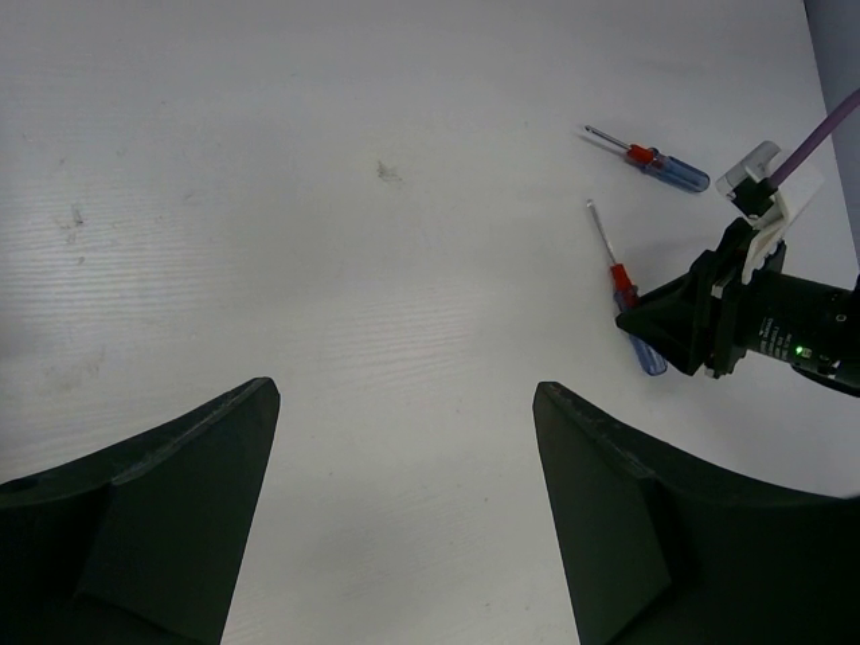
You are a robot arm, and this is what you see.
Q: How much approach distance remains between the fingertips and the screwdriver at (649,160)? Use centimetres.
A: 34.1 centimetres.
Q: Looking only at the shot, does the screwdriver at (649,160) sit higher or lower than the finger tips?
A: Higher.
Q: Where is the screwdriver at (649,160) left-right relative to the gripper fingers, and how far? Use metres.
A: 0.209 metres to the right.
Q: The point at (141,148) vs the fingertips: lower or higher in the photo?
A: Higher.
